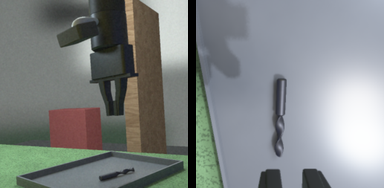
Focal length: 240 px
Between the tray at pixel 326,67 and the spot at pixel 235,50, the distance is 89 mm.
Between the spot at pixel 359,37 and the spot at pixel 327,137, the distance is 101 mm.
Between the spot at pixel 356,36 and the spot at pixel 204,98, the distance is 158 mm.
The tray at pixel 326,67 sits 242 mm from the camera.
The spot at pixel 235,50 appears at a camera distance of 232 mm.
